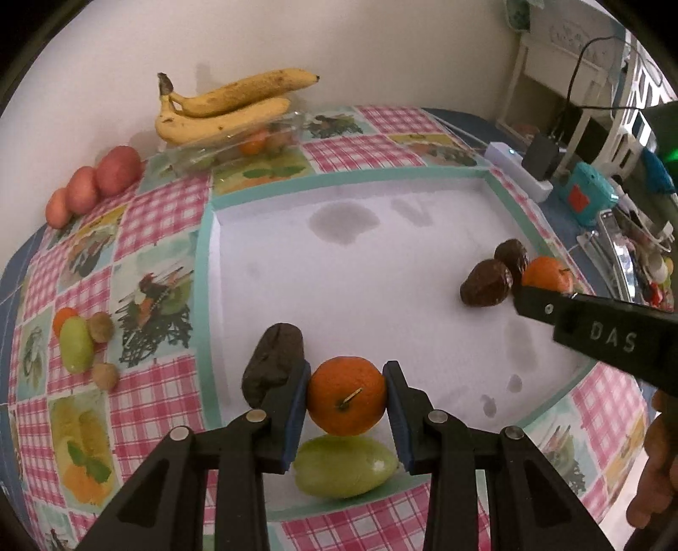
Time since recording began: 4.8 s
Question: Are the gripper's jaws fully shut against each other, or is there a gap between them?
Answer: There is a gap between the jaws, so the gripper is at least partly open.

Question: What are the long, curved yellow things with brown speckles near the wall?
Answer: Bananas

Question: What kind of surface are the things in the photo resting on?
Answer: They are on a table covered with a patchwork-style checked and printed cloth.

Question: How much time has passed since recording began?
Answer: 4.8 seconds

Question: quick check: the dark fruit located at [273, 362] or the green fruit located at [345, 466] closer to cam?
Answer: green fruit

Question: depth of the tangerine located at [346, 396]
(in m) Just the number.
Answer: 0.095

